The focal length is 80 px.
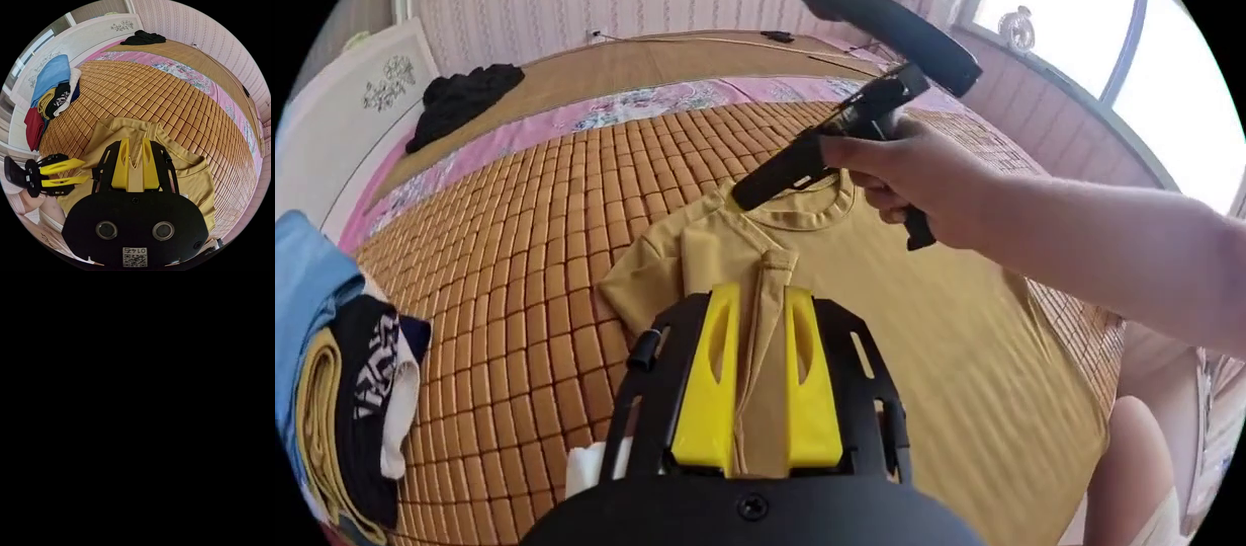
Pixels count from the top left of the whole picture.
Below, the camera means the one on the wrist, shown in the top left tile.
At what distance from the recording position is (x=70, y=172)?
0.228m

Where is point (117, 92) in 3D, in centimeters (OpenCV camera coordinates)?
(-7.4, -18.4, 28.6)

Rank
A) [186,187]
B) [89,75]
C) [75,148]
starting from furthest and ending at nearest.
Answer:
[89,75]
[75,148]
[186,187]

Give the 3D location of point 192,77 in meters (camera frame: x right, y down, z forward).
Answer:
(0.289, -0.308, 0.273)

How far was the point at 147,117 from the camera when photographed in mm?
243

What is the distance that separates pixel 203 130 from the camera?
20.7 cm

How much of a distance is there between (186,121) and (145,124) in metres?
0.133

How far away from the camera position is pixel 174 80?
27.5cm

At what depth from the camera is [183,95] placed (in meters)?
0.249

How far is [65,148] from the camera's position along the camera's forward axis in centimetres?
25.7

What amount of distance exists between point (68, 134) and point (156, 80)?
1.479ft

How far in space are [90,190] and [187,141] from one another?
347mm

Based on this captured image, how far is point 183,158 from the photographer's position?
197 millimetres

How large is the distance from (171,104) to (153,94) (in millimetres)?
77

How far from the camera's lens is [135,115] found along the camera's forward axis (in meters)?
0.250

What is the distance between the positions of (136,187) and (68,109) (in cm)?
47.5

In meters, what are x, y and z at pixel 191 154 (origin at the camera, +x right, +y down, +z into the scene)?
(0.159, 0.046, 0.193)

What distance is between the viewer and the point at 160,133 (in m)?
0.223

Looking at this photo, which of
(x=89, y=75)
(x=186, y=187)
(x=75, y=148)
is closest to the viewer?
(x=186, y=187)

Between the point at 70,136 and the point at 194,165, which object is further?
the point at 70,136

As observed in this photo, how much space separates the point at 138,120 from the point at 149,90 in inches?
5.53

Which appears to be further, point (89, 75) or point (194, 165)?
point (89, 75)

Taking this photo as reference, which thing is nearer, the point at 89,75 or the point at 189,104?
the point at 189,104
